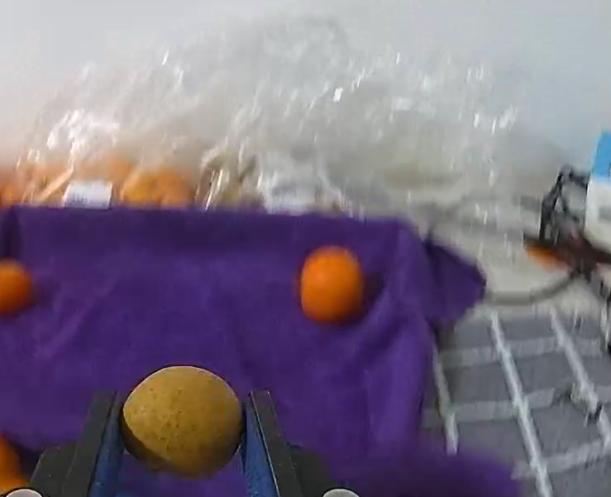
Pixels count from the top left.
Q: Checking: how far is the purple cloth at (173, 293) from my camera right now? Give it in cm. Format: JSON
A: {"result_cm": 33.1}
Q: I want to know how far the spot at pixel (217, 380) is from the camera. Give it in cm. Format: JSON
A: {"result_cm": 11.2}
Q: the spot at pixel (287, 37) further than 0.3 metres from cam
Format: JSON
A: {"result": true}
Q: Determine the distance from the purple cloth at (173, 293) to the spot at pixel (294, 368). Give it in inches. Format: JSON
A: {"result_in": 4.2}
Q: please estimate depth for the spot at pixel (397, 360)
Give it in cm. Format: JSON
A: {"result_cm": 24.5}
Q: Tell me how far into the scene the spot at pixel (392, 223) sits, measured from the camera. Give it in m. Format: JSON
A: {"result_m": 0.335}
